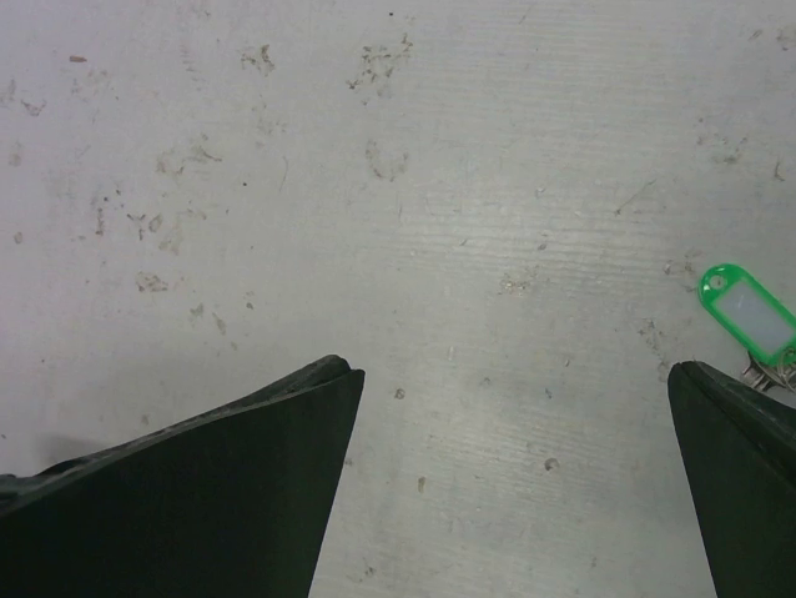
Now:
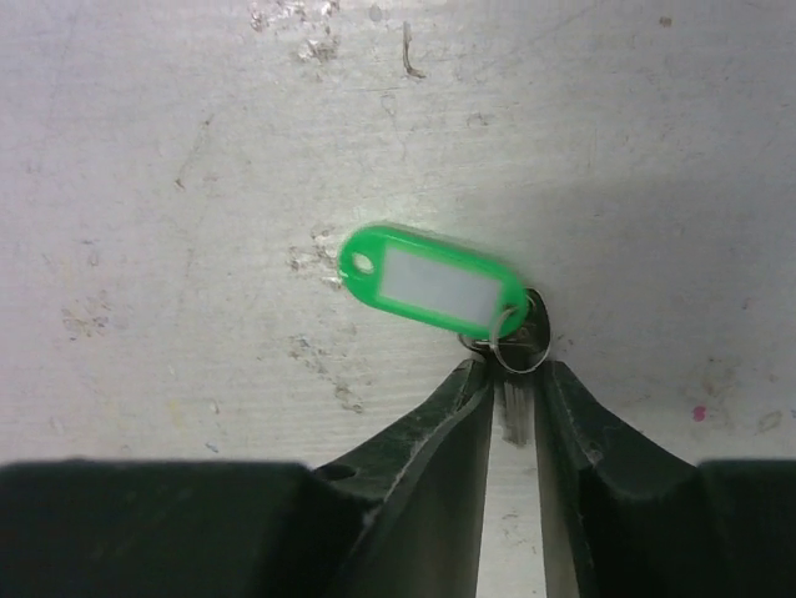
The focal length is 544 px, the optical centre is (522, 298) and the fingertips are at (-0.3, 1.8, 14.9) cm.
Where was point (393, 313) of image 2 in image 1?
[718, 322]
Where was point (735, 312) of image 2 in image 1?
out of view
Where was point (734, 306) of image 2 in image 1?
out of view
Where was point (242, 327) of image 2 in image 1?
[615, 306]
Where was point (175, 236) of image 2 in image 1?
[600, 241]
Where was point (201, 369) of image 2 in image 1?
[572, 331]
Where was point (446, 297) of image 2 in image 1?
[755, 326]
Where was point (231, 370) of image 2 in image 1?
[592, 335]
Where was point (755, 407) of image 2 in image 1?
out of view
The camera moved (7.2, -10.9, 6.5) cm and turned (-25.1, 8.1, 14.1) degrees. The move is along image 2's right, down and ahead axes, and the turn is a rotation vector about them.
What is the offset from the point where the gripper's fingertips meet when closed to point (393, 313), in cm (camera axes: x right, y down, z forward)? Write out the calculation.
Match in image 1: (718, 322)
Lens distortion: small
Corrected for the turn = (718, 322) rotated by (25.1, -8.1, -14.1) degrees = (618, 34)
Disparity in y = 34 − 313 = -279 px
Pixels from centre = 34 − 298 = -264 px
Depth = (focal length × move down − pixels from centre × move ahead) ÷ disparity = (544 × (-10.9) − (-264) × 6.5) ÷ (-279) = (-5929.6 − (-1716)) ÷ (-279) = -4213.6 ÷ (-279) = 15.1 cm
Right of the camera = (x − centre x) × depth ÷ focal length = (393 − 522) × 15.1 ÷ 544 = -3.6 cm
Down from the camera = (y − centre y) × depth ÷ focal length = (313 − 298) × 15.1 ÷ 544 = 0.4 cm
From the fingertips = (right, down, depth) − fingertips = (-3.6, 0.4, 15.1) − (-0.3, 1.8, 14.9) = (-3.3, -1.4, 0.2) cm
Between the fingers? maybe
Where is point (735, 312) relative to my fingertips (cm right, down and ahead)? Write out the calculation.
Match in image 1: out of view, so can't triangulate
Depth by eye ≈ 14.0 cm
Right of the camera = (x − centre x) × depth ÷ focal length = (735 − 522) × 14.0 ÷ 544 = 5.5 cm
Down from the camera = (y − centre y) × depth ÷ focal length = (312 − 298) × 14.0 ÷ 544 = 0.4 cm
From the fingertips = (right, down, depth) − fingertips = (5.5, 0.4, 14.0) − (-0.3, 1.8, 14.9) = (5.8, -1.4, -0.9) cm
Between the fingers? no
